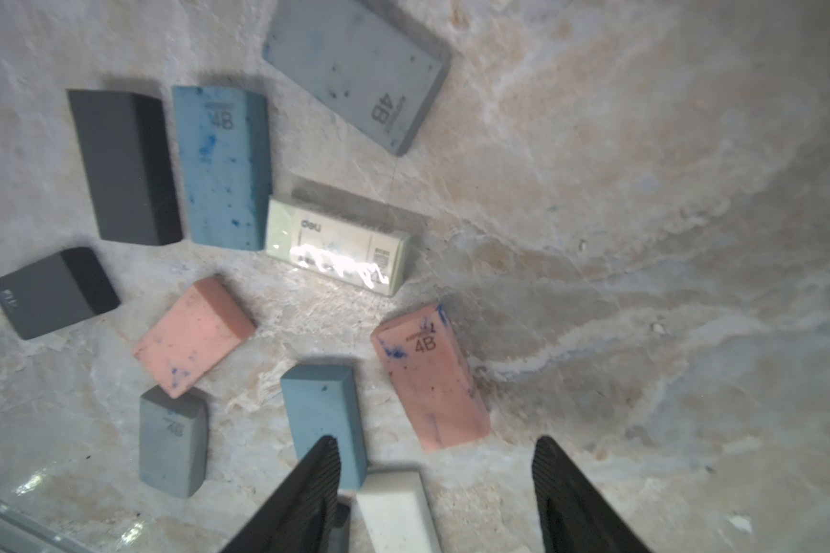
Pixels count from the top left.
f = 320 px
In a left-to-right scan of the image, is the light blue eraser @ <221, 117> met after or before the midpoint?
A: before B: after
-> A
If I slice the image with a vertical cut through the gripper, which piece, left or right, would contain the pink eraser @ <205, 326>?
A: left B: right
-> A
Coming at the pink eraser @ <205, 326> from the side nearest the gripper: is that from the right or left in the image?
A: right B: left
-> A
